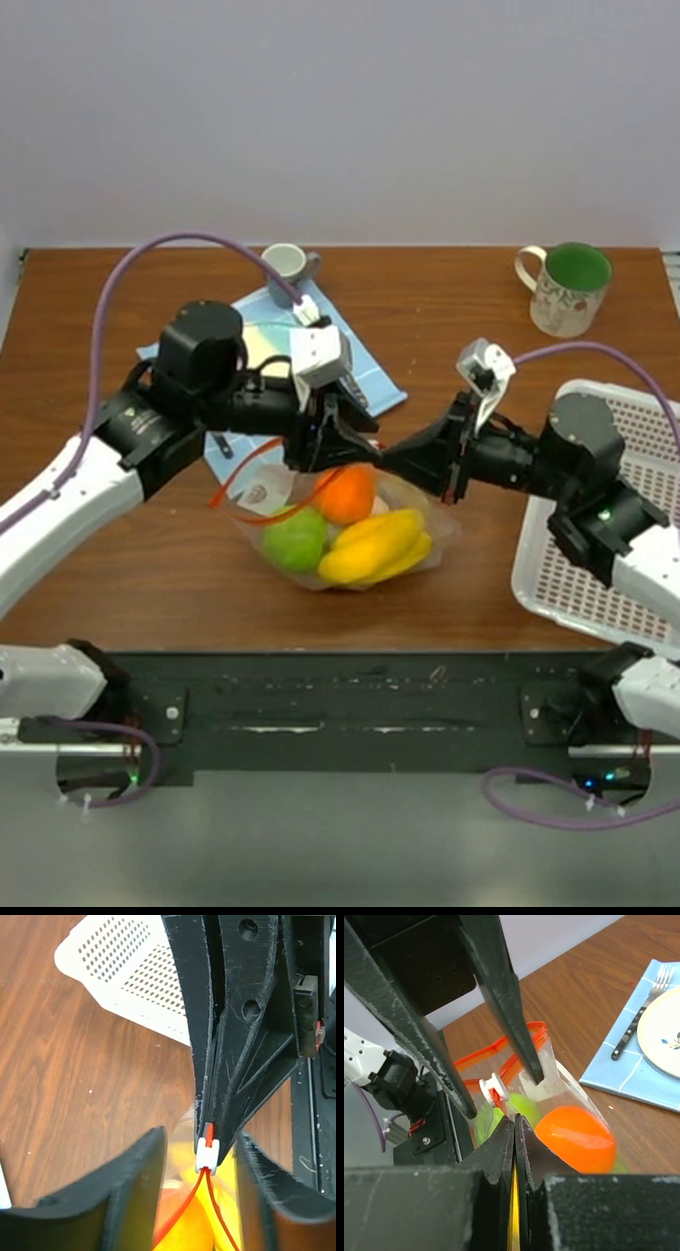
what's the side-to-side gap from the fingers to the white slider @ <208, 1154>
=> Right by 0.4 cm.
